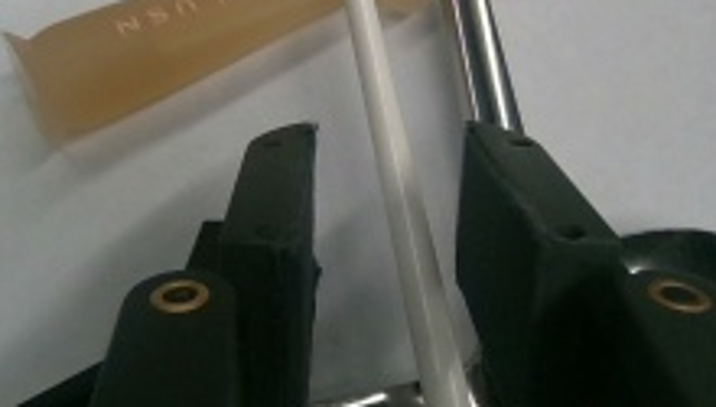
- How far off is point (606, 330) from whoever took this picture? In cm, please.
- 7.2 cm.
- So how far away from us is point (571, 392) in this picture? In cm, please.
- 7.7 cm.
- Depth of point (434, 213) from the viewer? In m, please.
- 0.131 m.
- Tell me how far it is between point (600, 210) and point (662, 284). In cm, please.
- 7.1 cm.
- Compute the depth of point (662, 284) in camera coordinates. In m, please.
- 0.073 m.
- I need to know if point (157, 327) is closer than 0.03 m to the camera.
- No.
